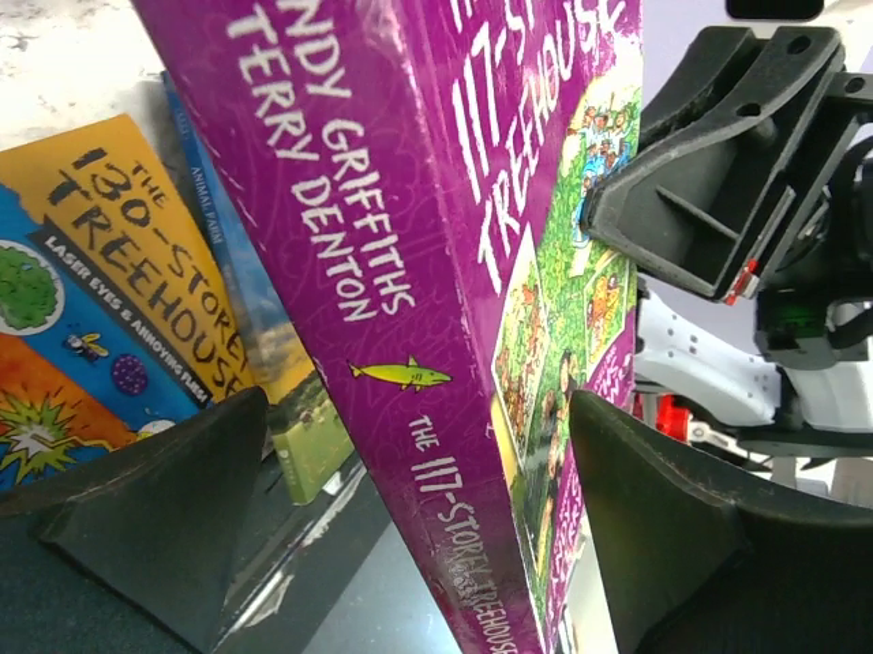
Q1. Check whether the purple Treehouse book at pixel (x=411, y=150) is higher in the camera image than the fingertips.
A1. yes

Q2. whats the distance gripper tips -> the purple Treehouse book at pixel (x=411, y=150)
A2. ~9.7 cm

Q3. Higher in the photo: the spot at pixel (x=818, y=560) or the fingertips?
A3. the fingertips

